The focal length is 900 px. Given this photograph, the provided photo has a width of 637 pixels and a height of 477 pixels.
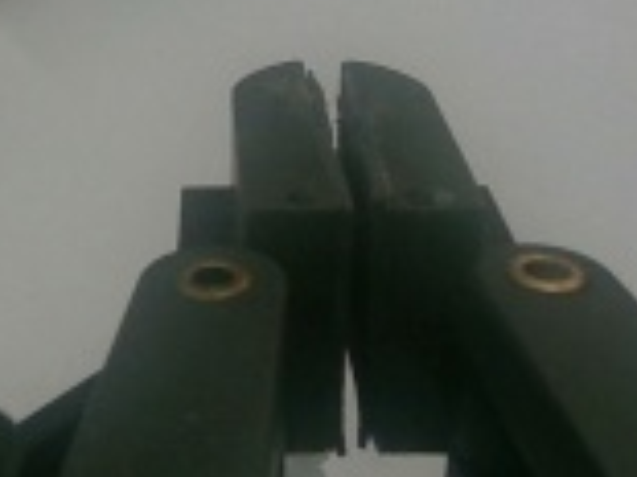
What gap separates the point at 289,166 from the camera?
0.087m

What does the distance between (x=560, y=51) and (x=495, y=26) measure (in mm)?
23

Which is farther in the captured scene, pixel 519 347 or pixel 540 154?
pixel 540 154

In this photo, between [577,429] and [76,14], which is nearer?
[577,429]

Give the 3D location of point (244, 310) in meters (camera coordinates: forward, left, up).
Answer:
(0.071, 0.006, -0.005)

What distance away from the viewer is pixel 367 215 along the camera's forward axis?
82mm

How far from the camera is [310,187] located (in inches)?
3.31

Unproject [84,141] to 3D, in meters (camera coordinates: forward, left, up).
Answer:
(0.250, 0.067, 0.028)

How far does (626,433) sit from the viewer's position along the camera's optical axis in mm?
60

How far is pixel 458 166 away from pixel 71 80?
0.208 meters

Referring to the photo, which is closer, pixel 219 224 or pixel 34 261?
pixel 219 224

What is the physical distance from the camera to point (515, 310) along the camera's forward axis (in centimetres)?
7.2

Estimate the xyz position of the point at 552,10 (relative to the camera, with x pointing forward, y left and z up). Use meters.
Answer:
(0.298, -0.078, 0.077)

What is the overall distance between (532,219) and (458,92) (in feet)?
0.177

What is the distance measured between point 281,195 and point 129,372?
0.025m

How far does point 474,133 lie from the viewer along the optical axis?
0.255m

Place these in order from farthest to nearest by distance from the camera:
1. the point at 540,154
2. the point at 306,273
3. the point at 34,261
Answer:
the point at 540,154 > the point at 34,261 > the point at 306,273

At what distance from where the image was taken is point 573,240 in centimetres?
22.9

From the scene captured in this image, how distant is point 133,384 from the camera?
6.4 centimetres

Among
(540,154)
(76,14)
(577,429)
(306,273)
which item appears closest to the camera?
(577,429)

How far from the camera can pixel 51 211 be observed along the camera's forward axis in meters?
0.232

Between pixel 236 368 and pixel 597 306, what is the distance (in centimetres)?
2.9

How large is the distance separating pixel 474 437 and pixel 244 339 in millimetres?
23
